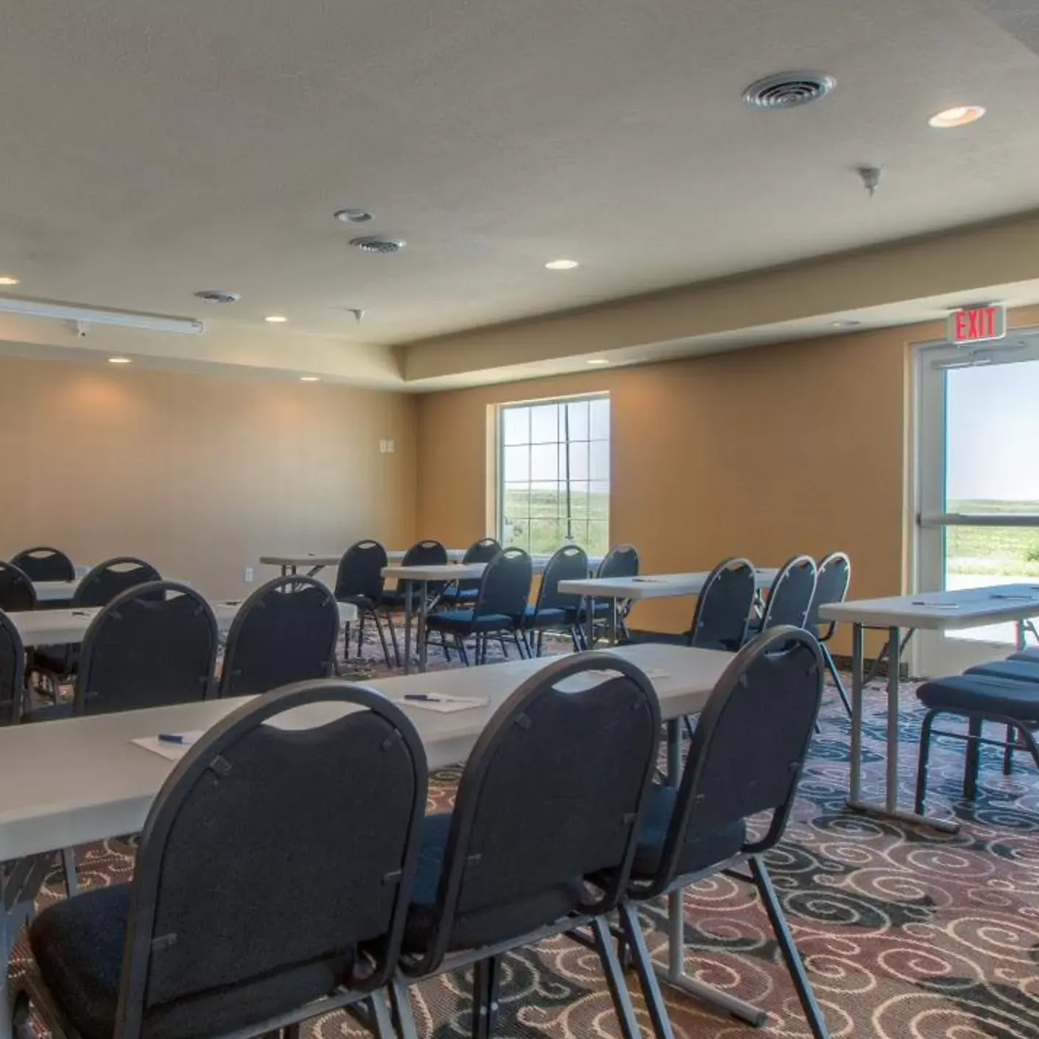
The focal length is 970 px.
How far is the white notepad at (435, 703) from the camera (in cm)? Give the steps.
Opposite edges: (396, 697), (482, 707)
Actual size ~ 17.1 cm
Size in pixels = sqrt((482 - 396)**2 + (707 - 697)**2) = 87 px
Depth = focal length * actual size / size in pixels = 970 * 17.1 / 87 = 190.7 cm
